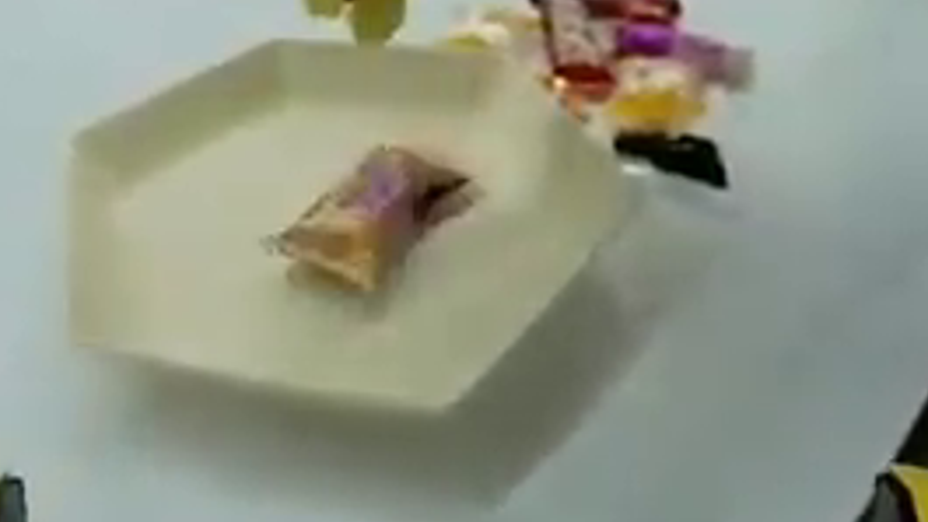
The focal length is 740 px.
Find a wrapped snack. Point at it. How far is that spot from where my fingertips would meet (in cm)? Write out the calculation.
Where the fingertips would meet: pixel (419, 459), depth ≈ 12.4 cm
Wrapped snack: pixel (372, 211), depth ≈ 26.1 cm
Ahead = object depth − fingertip depth = 26.1 − 12.4 = 13.7 cm
Right of the fingertips ≈ -1.9 cm
Down from the fingertips ≈ -3.7 cm
Straight-line distance = √(ahead² + right² + down²) = √(13.7² + (-1.9)² + (-3.7)²) = 14.3 cm
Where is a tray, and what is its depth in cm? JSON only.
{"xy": [183, 292], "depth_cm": 25.3}
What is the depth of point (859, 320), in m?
0.25
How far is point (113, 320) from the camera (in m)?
0.23
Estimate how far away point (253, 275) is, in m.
0.26
